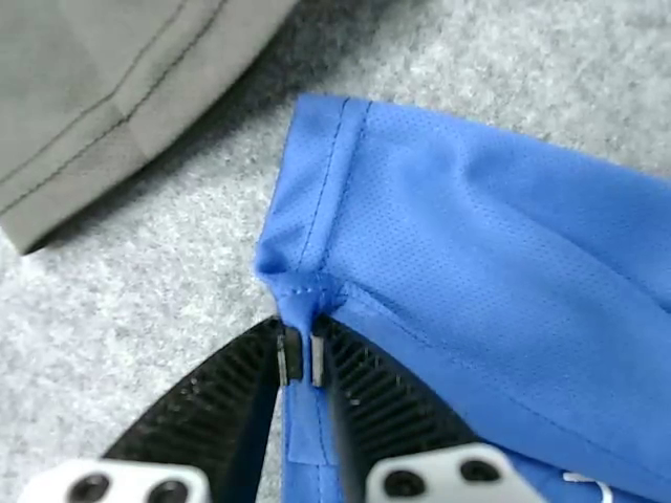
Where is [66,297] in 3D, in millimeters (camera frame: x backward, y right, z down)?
(-140, -75, 15)

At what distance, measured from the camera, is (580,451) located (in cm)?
12.8

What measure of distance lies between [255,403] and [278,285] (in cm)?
3.8

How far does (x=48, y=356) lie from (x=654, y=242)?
0.558 feet

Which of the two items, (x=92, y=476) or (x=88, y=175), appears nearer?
(x=92, y=476)

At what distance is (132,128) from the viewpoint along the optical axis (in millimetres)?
119

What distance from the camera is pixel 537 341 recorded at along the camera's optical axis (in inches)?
4.99

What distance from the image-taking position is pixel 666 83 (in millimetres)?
128

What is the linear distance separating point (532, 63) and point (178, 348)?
0.127m

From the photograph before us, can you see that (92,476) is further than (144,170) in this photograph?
No

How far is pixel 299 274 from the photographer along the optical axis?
129 millimetres

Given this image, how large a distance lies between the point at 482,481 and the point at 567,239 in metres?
0.075

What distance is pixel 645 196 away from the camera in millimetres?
120

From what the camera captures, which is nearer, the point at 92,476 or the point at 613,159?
the point at 92,476

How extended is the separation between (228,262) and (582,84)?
0.109 meters

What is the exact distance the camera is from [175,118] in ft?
0.382

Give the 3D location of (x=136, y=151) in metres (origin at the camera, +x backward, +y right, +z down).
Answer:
(-0.122, -0.047, -0.024)

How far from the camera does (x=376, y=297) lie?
130mm

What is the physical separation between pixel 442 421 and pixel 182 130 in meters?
0.089

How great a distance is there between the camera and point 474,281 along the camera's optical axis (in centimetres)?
12.6

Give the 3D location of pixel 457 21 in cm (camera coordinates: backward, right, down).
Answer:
(-13.0, 3.7, -6.1)
